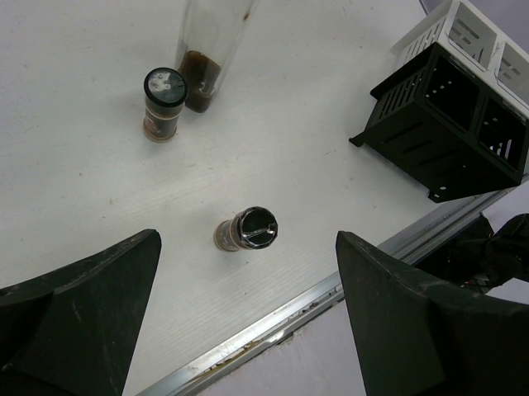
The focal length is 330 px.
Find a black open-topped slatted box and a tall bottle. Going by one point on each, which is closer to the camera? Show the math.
Black open-topped slatted box: pixel (440, 124), depth ≈ 38.8 cm
Tall bottle: pixel (213, 24), depth ≈ 27.1 cm
Compare the depths: 27.1 < 38.8
Answer: tall bottle
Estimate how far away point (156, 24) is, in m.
0.425
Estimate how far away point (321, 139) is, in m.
0.479
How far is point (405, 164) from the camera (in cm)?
48.6
